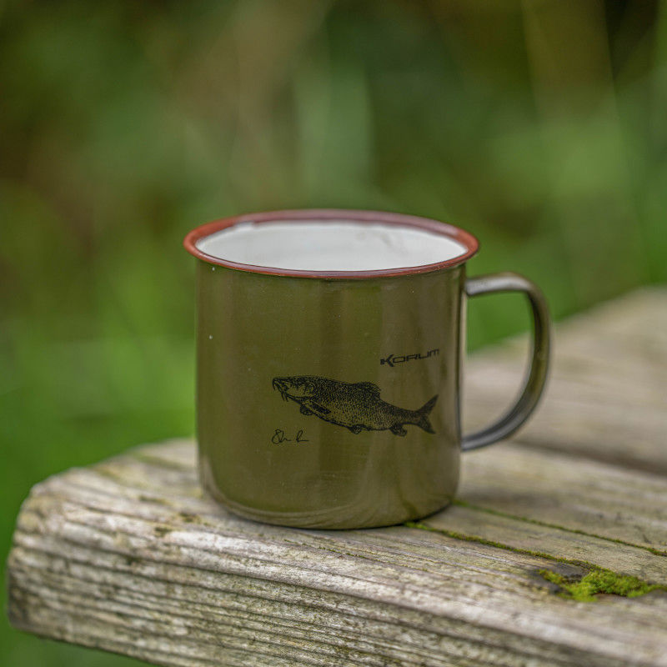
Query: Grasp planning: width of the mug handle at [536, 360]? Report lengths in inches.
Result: About 1.3 inches across.
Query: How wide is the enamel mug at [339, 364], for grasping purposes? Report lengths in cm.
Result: 9.3 centimeters, roughly.
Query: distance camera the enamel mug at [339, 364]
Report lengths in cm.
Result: Depth: 40.1 centimeters.
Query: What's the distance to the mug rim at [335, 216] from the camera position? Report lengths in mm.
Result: It's roughly 466 millimeters from the lens.
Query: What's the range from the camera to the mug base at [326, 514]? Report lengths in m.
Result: Somewhere near 0.414 meters.
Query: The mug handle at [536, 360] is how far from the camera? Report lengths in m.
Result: 0.452 meters or so.
